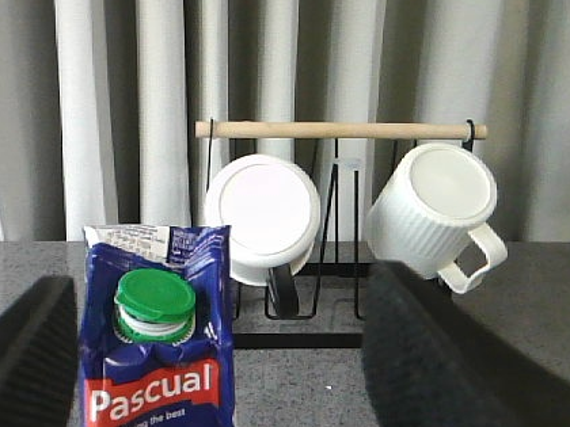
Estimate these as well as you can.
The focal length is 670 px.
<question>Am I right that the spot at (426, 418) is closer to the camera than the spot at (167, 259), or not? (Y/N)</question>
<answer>Y</answer>
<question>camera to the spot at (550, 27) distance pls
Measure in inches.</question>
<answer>28.1</answer>
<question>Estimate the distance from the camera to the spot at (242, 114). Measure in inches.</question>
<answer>27.7</answer>
